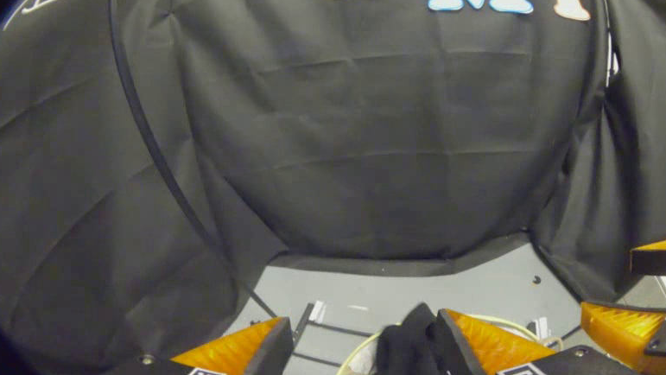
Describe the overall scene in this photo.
A large dark cloth with creases hangs across most of the view, with a light grey surface below it. Orange and black gripper parts show along the bottom edge, near a dark object and a pale yellowish curved rim or cord. Parts of colourful letter-like shapes are visible at the top.
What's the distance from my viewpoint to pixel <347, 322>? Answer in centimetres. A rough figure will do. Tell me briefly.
Estimated at 79 centimetres.
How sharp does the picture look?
Somewhat soft and grainy
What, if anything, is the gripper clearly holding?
Nothing is clearly being held
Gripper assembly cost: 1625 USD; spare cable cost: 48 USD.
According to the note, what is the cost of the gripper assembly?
1625 USD
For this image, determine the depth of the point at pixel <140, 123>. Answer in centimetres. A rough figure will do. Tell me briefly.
31 centimetres.
